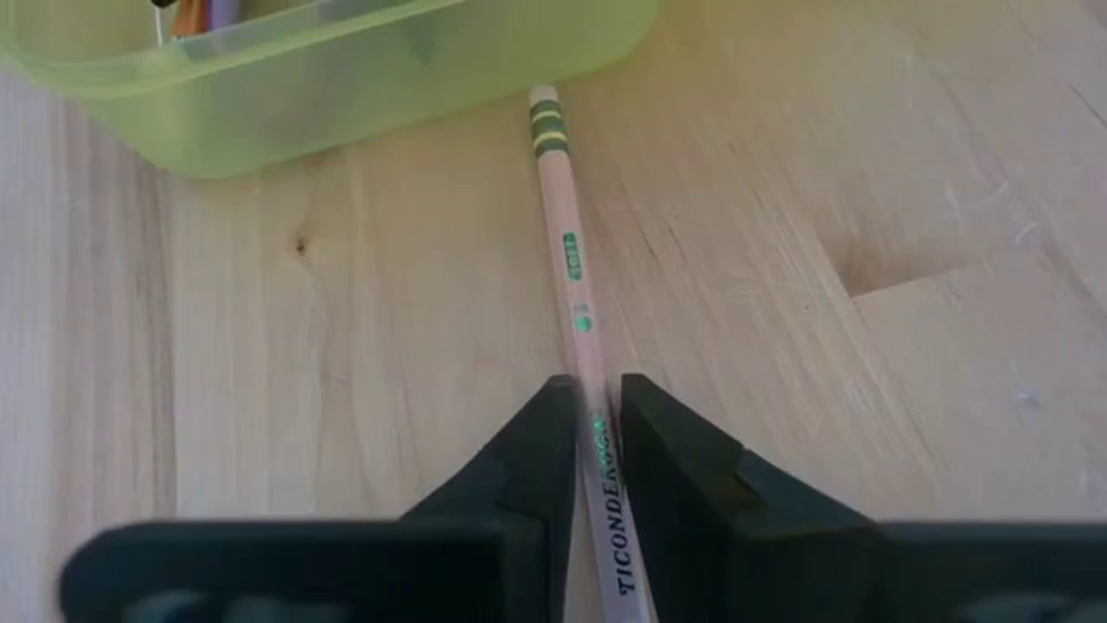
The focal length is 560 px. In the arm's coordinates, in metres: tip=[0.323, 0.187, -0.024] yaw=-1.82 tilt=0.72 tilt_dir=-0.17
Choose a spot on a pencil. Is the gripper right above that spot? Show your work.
Pencil: at (606, 492)
Spot straight below the gripper: (604, 405)
Error right in the image: about -0.001 m
Error up in the image: about -0.017 m
Image right, in the arm's axes = (cos(yaw), sin(yaw)) = (cos(-1.82), sin(-1.82)) = (-0.247, -0.969)
Image up, in the arm's axes = (-sin(yaw), cos(yaw)) = (0.969, -0.247)
Move = error right * image right + error up * image up = -0.001 * (-0.247, -0.969) + (-0.017) * (0.969, -0.247) = (-0.016, 0.005) m
New position = tip + move = (0.323, 0.187) + (-0.016, 0.005) = (0.307, 0.192) m
Length of the move = sqrt((-0.016)^2 + 0.005^2) = 0.017 m
Lined up (within 0.02 m)? 0.017 < 0.02, so yes
